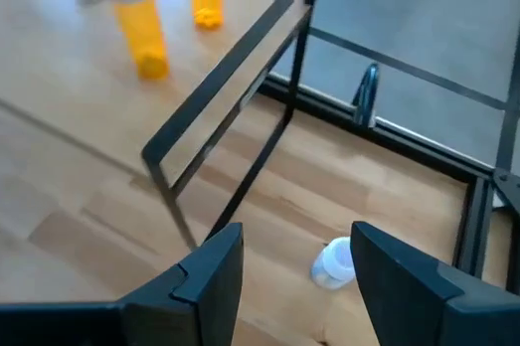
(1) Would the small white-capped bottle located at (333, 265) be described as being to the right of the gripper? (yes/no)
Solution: yes
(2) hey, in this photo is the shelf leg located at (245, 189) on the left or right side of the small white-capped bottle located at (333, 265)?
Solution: left
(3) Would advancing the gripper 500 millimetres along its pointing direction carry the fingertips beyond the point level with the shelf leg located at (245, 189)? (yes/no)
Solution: yes
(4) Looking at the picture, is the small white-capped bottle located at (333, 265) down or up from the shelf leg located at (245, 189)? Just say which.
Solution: down
